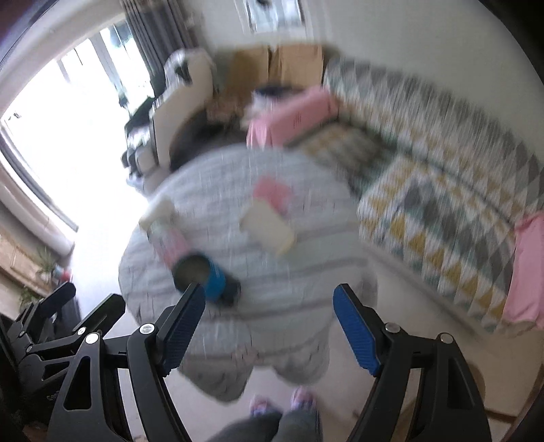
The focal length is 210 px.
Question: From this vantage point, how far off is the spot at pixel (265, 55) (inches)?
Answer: ~54.1 inches

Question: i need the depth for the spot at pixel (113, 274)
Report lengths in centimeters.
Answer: ~139.4 centimeters

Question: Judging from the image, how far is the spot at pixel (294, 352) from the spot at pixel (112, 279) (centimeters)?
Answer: ~171.9 centimeters

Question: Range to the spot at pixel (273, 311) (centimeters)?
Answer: ~32.8 centimeters

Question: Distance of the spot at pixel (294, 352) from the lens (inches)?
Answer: ~12.1 inches

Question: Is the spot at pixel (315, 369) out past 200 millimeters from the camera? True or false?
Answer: True

